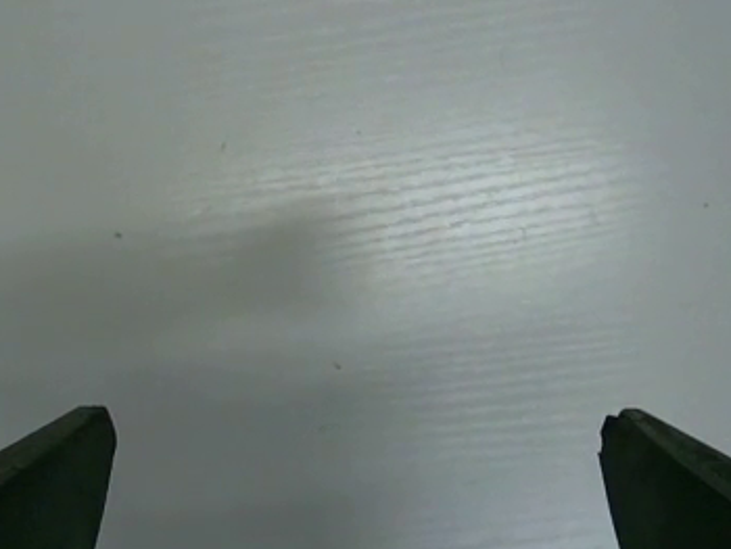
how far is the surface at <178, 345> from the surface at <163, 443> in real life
Close to 3.1cm.

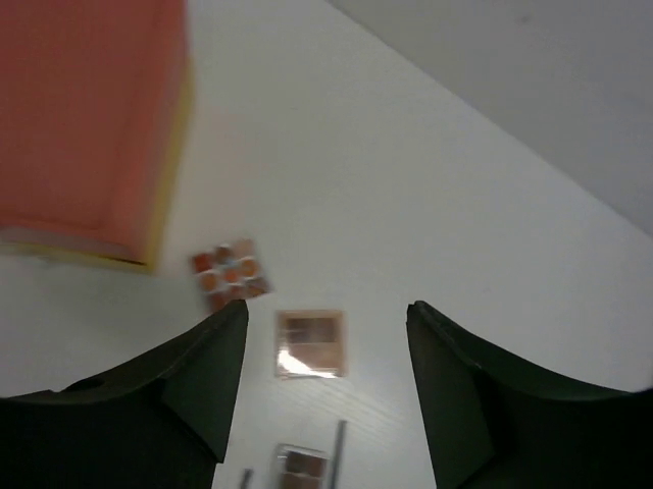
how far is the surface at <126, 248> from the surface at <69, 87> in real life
Close to 11.1cm.

